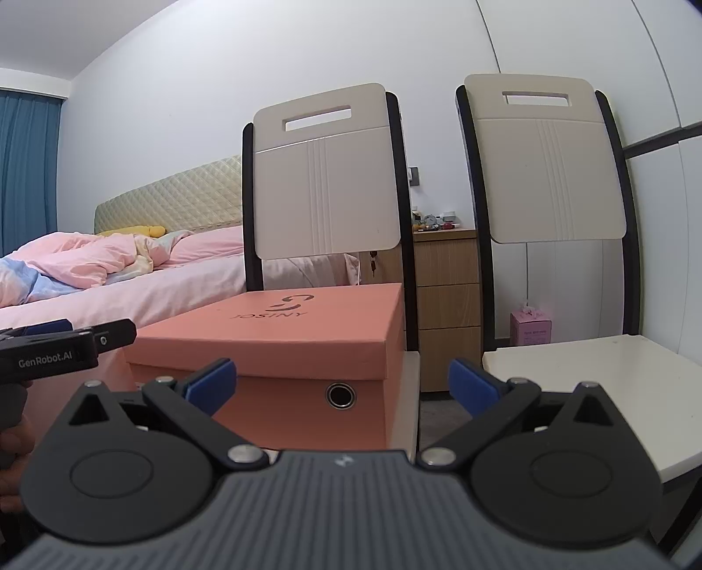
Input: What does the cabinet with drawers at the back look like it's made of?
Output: Wood or wood-look board
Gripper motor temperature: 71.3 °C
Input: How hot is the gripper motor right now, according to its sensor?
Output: The gripper motor is at 71.3 °C.
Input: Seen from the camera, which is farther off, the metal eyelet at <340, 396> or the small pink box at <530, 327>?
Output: small pink box
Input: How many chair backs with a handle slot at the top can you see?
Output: Two
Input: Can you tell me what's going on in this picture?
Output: A gripper with blue pads faces two pale folding-style chairs in a bedroom, one of them holding a closed salmon-coloured JOSINY box, with a bed covered in pink bedding behind.
